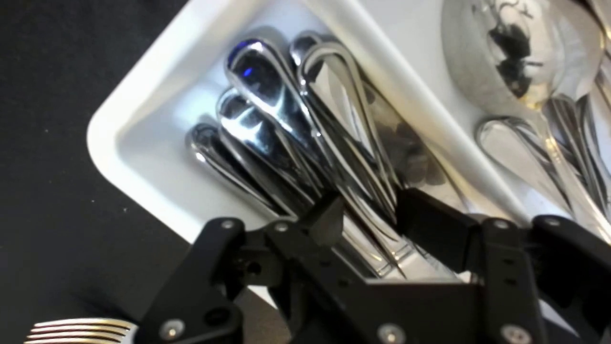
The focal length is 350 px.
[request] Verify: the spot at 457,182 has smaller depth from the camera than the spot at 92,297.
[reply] yes
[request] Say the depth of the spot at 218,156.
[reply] roughly 6.1 inches
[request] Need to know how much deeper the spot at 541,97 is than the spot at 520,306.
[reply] roughly 2.7 inches
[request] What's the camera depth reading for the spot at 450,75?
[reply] roughly 5.8 inches
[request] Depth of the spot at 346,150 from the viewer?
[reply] roughly 5.9 inches
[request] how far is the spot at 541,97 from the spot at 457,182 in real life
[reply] roughly 1.9 inches
